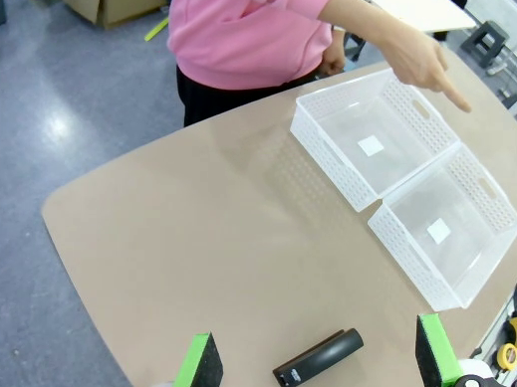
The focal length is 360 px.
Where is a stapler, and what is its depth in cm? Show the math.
Position in the image: (318, 358)
Edges: (279, 382), (359, 334)
Span in pixels = √((359 − 279)² + (382 − 334)²) = 93 px
True span ≈ 12.1 cm
Distance from the camera = focal length × true span ÷ span in pixels = 360 × 12.1 ÷ 93 = 46.8 cm
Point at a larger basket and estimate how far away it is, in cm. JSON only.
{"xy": [412, 267], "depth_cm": 55.3}
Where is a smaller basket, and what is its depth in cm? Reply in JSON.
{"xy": [318, 156], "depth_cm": 60.2}
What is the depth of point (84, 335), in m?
1.154
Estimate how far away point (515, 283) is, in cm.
66.2
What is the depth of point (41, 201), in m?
1.293
